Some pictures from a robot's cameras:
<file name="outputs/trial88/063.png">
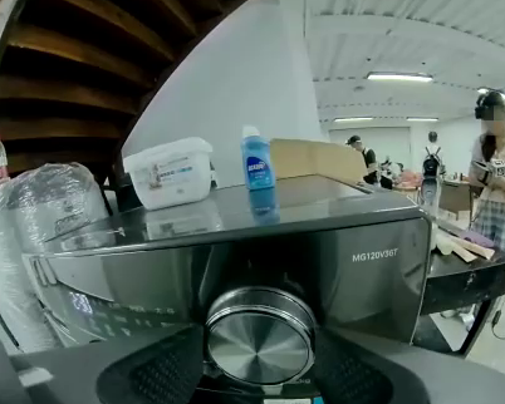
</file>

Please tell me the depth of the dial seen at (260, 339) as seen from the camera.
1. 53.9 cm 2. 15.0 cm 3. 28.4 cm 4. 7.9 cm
4
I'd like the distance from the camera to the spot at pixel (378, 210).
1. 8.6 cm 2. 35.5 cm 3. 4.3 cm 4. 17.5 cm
1
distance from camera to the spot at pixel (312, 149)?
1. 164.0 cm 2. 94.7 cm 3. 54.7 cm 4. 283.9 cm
2
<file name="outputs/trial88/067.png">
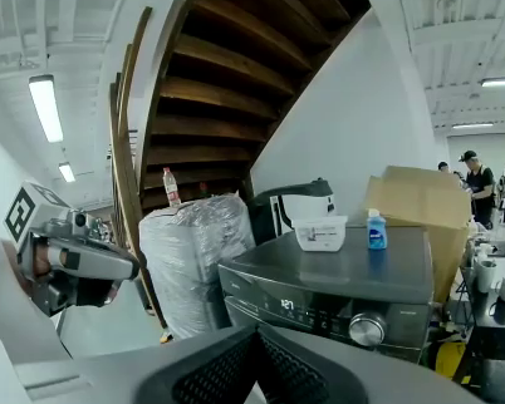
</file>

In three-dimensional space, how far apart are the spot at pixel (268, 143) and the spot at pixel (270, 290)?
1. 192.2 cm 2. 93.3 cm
1
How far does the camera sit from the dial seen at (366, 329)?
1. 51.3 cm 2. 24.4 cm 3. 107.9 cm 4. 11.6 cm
2
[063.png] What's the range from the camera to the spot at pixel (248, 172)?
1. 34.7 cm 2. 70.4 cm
1
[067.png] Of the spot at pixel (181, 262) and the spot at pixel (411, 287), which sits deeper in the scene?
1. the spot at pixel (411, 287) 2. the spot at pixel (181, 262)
2
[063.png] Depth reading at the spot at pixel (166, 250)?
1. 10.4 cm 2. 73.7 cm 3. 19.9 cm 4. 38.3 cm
1
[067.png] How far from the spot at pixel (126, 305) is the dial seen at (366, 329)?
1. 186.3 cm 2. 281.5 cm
2
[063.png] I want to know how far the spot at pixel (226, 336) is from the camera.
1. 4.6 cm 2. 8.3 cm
2
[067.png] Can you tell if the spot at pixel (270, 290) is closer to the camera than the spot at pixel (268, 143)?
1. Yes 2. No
1
